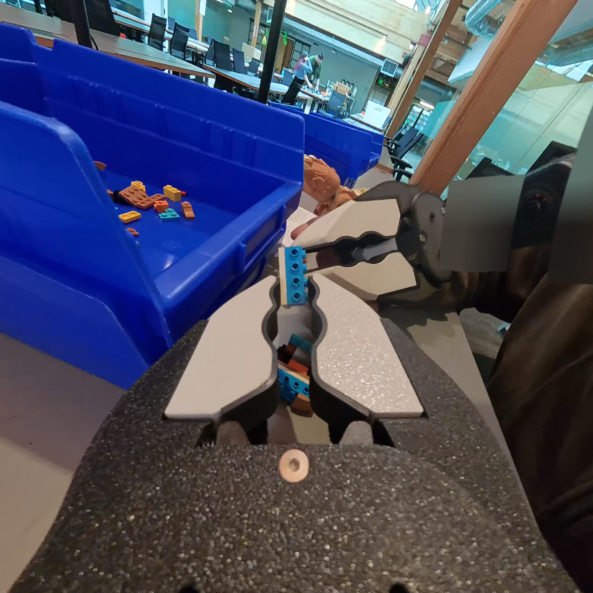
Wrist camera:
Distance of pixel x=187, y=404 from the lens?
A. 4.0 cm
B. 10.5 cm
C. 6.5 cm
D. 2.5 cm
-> C. 6.5 cm
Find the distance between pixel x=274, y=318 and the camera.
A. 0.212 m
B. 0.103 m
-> B. 0.103 m
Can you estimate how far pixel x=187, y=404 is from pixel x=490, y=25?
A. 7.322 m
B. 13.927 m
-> A. 7.322 m
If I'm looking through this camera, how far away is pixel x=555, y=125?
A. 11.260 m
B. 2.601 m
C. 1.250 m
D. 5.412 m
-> B. 2.601 m
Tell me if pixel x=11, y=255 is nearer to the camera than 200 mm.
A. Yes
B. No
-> A. Yes
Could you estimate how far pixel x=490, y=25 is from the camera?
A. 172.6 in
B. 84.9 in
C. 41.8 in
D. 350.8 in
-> A. 172.6 in
